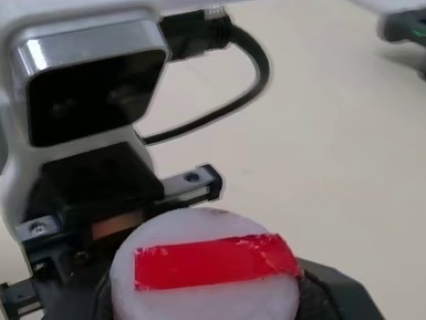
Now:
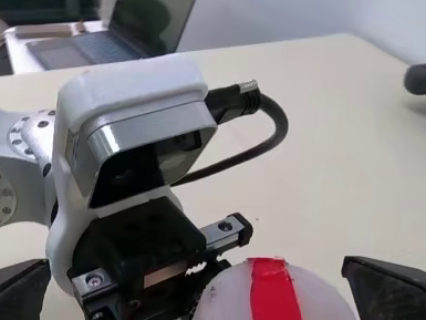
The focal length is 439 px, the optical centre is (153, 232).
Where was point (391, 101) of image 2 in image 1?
[366, 52]
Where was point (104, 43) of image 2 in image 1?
hidden
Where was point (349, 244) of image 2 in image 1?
[332, 189]
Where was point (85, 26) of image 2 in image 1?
out of view
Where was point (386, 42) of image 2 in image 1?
out of view
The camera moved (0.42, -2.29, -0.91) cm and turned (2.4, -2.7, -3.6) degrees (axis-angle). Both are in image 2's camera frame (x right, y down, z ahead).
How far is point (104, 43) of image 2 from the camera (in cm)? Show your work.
Same point in image 1: hidden, so can't triangulate
Depth by eye: about 108.6 cm
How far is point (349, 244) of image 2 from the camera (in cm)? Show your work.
Same point in image 1: (332, 189)
Lens distortion: small
Without the rotation = (332, 189) rotated by (-2.4, 2.7, 3.6) degrees = (358, 219)
Shift in y = 219 - 244 = -25 px
Pixels from centre = 219 - 232 = -13 px
Depth = (focal length * move down - pixels from centre * move ahead) / shift = (439 * (-2.29) - (-13) * (-0.91)) / (-25) = (-1005.31 - 11.83) / (-25) = -1017.14 / (-25) = 40.7 cm
